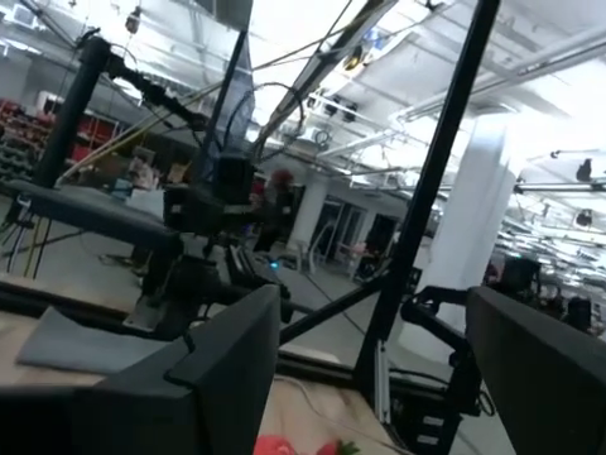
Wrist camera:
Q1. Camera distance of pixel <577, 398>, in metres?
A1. 0.06 metres

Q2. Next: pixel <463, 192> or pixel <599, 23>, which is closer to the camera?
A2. pixel <599, 23>

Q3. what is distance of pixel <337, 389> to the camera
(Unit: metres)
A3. 0.63 metres

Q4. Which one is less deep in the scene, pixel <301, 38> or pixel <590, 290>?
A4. pixel <301, 38>

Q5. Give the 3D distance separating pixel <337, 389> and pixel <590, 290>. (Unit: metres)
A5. 4.99 metres

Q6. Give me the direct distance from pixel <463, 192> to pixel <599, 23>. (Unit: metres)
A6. 1.49 metres

